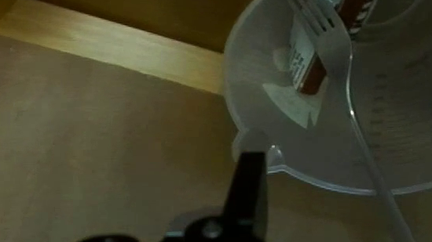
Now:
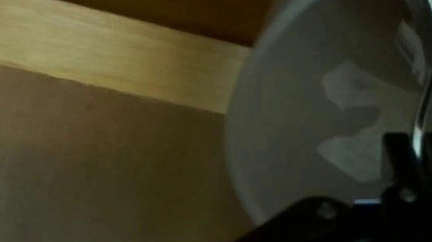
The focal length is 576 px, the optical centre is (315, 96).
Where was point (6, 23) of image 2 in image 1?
[115, 42]
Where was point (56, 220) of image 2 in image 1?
[146, 147]
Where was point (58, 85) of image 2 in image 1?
[145, 78]
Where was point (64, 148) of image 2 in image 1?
[150, 111]
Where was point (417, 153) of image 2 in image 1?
on the gripper
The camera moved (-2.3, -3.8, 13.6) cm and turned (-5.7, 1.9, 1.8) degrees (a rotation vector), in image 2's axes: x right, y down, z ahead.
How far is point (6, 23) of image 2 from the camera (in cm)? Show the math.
In image 1: (115, 42)
Lens distortion: small
With the camera's turn undone = (115, 42) rotated by (5.7, -1.9, -1.8) degrees = (88, -11)
Disparity in x = 88 − 6 = 82 px
Pixels from centre = 88 − 315 = -227 px
Depth = (focal length × move right − pixels from centre × move ahead) / disparity = (576 × (-2.3) − (-227) × 13.6) / 82 = (-1324.8 − (-3087.2)) / 82 = 1762.4 / 82 = 21.5 cm
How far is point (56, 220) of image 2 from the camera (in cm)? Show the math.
In image 1: (146, 147)
Lens distortion: small
With the camera's turn undone = (146, 147) rotated by (5.7, -1.9, -1.8) degrees = (127, 95)
Disparity in y = 95 − 220 = -125 px
Pixels from centre = 95 − 96 = -1 px
Depth = (focal length × move down − pixels from centre × move ahead) / disparity = (576 × (-3.8) − (-1) × 13.6) / (-125) = (-2188.8 − (-13.6)) / (-125) = -2175.2 / (-125) = 17.4 cm
